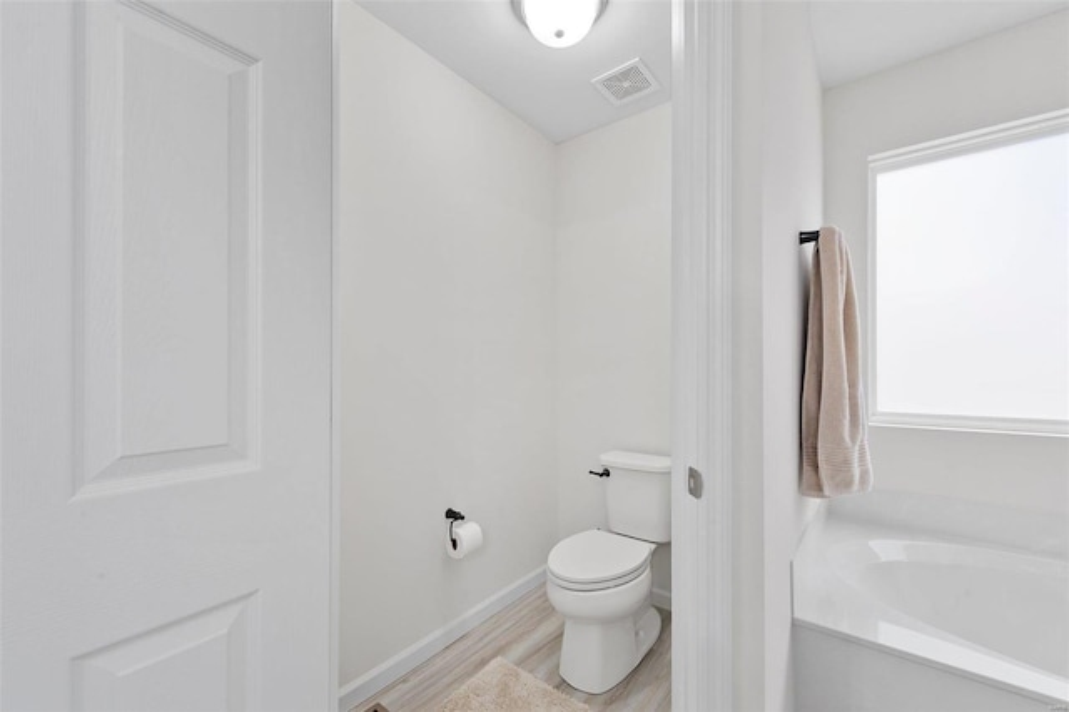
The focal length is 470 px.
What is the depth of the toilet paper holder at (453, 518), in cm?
196.0
